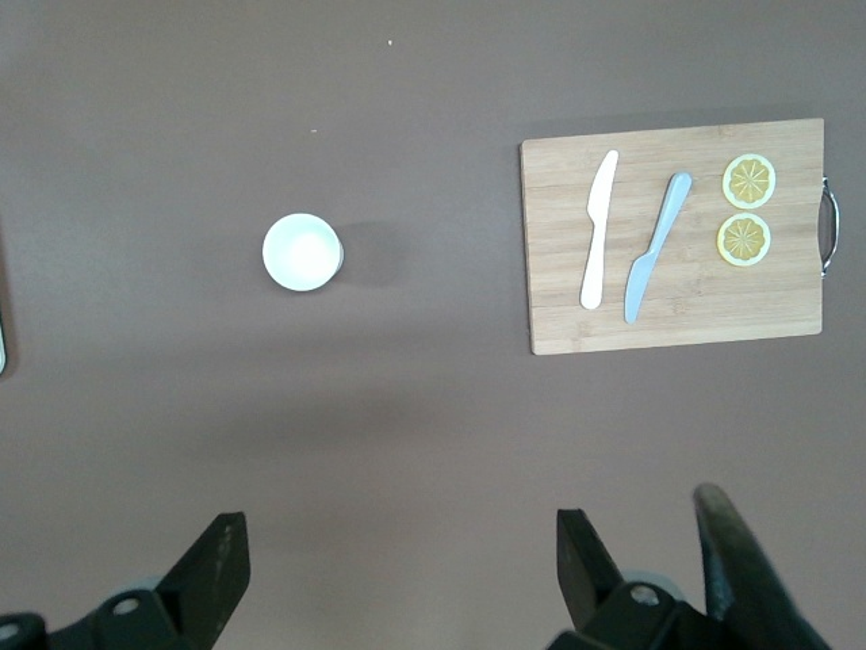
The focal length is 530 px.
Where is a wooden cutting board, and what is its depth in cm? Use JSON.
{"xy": [701, 298], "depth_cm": 58.8}
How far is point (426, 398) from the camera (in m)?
0.61
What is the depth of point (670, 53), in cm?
56.9
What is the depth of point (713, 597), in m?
0.11
